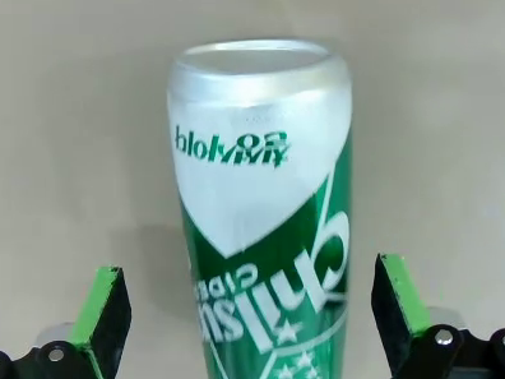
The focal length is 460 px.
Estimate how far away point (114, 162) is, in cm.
15.6
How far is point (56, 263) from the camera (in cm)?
17.5
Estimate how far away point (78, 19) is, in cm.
14.1
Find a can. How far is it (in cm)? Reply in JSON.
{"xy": [259, 109], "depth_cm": 9.8}
